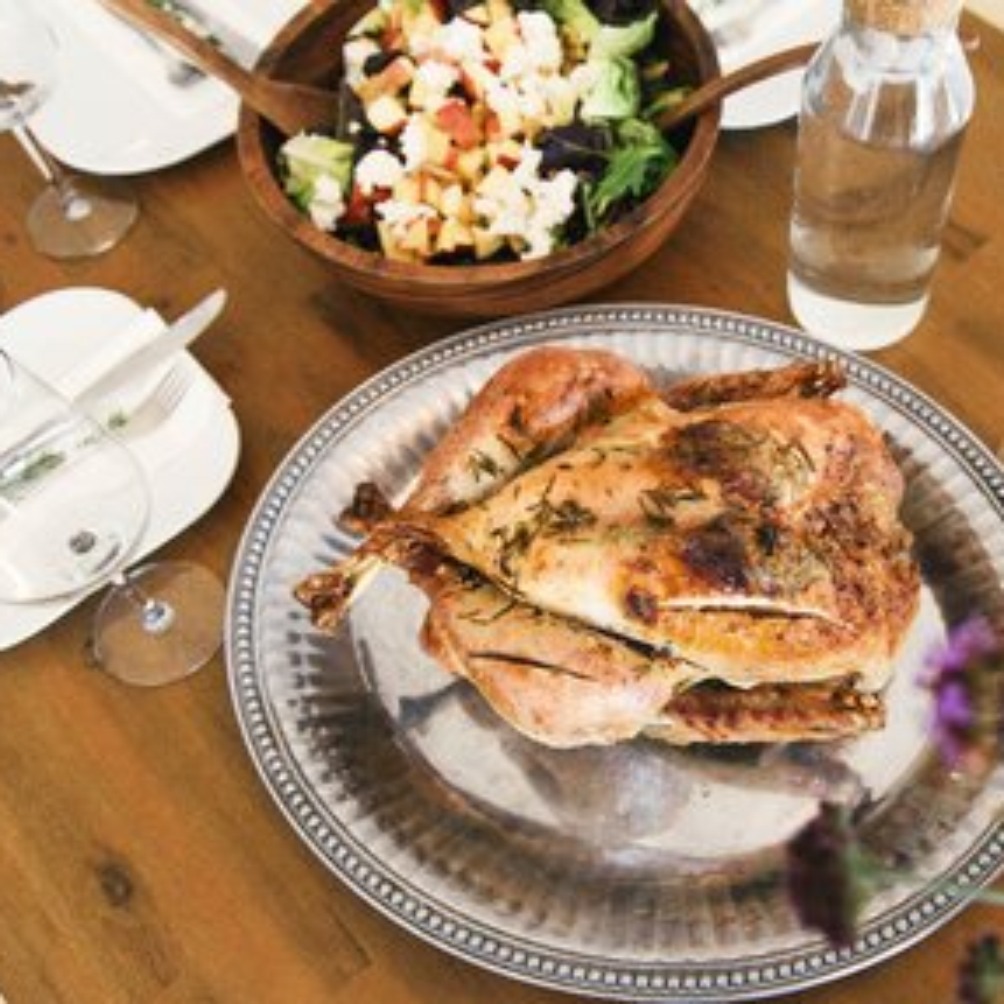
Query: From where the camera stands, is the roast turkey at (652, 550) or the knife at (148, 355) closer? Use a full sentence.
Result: Of the roast turkey at (652, 550) and the knife at (148, 355), the camera is closer to the roast turkey.
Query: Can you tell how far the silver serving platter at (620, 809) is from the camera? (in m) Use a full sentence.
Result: The silver serving platter at (620, 809) has a depth from the camera of 0.977 meters.
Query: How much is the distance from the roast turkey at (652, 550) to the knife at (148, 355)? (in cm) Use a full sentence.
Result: The distance from the roast turkey at (652, 550) to the knife at (148, 355) is 31.7 centimeters.
